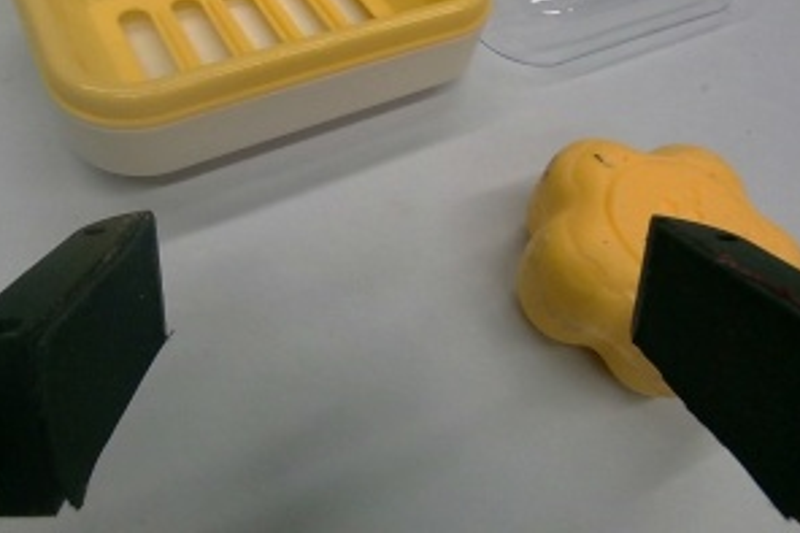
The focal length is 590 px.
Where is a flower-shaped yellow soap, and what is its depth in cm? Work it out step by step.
Position in the image: (609, 185)
Endpoints: (546, 333), (732, 169)
Apparent size = √((732 - 546)² + (333 - 169)²) = 248 px
Actual size ≈ 6.3 cm
Depth = focal length × actual size / apparent size = 590 × 6.3 / 248 = 15.0 cm
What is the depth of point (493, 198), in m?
0.174
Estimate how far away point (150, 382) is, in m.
0.134
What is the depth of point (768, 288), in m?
0.071
